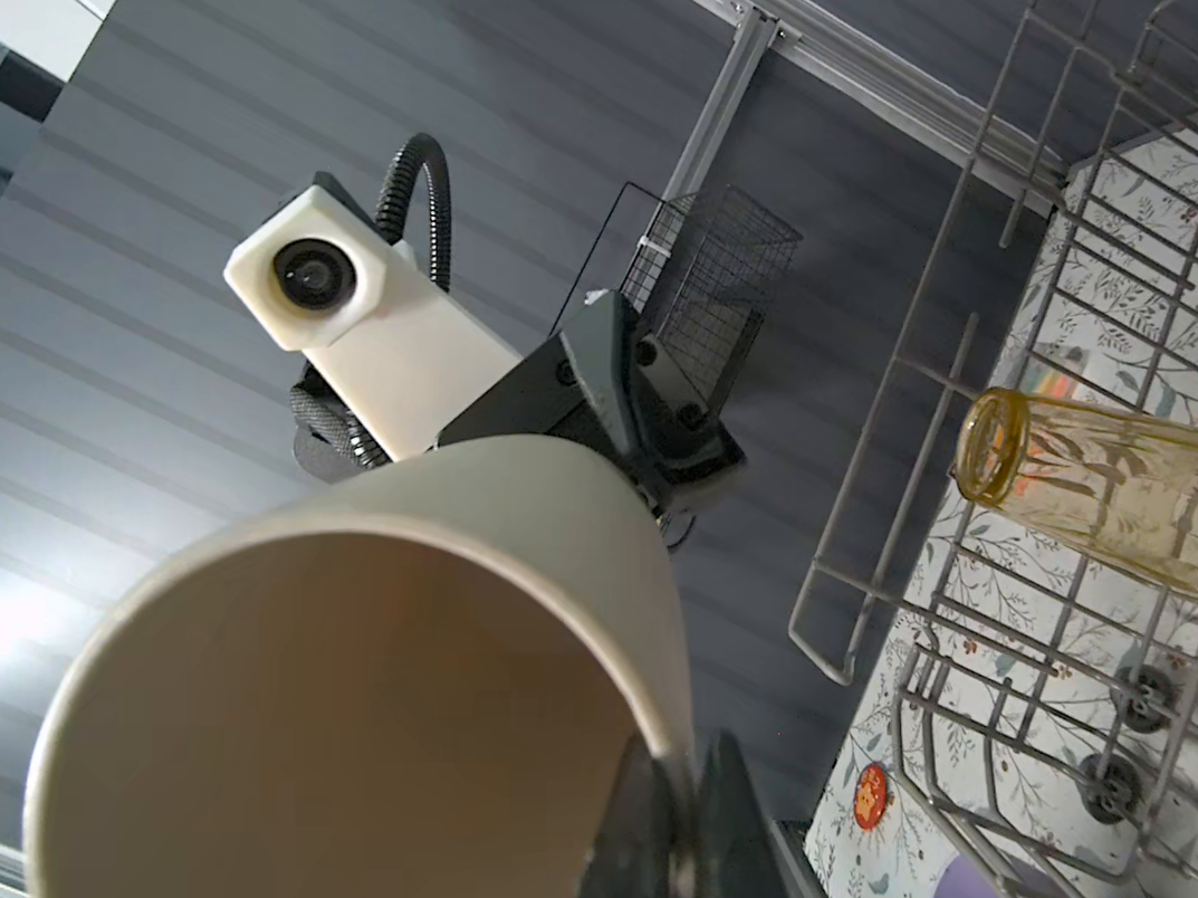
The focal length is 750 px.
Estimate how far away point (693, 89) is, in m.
0.817
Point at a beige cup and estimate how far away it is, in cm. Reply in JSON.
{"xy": [348, 710], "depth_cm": 13.0}
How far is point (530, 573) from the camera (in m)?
0.080
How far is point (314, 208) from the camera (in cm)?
20.9
